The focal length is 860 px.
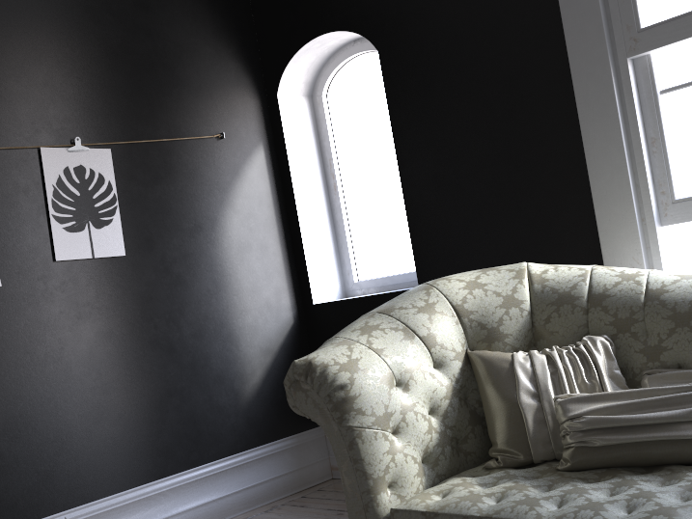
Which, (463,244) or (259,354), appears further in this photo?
(259,354)

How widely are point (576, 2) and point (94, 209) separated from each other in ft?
8.14

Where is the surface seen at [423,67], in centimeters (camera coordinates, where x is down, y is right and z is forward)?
(-100, 40, 455)

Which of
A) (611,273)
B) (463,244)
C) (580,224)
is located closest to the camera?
(611,273)

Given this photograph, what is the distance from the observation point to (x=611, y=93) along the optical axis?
374 centimetres

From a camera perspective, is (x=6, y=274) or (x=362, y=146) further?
(x=362, y=146)

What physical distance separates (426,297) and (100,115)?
2.15m

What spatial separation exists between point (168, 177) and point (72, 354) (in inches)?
45.5

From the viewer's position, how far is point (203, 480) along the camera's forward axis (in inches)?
180

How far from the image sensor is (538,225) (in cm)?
419

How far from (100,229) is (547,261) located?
223 cm

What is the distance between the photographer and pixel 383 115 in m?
5.19

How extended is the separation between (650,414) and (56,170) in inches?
117

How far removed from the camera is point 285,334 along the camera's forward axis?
5182 millimetres

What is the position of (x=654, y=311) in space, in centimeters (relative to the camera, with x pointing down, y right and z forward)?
(19, 110, 314)

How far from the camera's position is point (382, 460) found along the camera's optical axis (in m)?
2.86

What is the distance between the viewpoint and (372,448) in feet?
9.37

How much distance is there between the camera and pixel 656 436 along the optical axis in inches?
104

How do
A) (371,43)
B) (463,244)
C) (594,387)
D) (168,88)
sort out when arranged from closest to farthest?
(594,387), (463,244), (168,88), (371,43)

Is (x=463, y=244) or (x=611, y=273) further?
(x=463, y=244)

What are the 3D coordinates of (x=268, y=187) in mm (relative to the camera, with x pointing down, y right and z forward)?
(-441, -476, 5261)

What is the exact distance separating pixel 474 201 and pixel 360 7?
1.29 metres

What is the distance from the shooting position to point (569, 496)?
2521 mm
